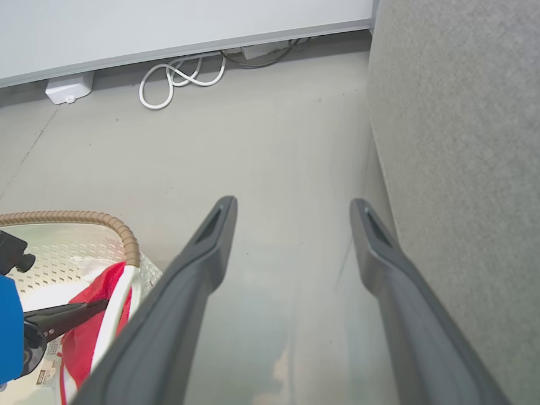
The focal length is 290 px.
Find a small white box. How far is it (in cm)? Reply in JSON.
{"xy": [68, 90], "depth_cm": 64.3}
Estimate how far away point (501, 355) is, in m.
0.117
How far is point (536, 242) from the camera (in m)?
0.101
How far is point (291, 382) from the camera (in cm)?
31.2
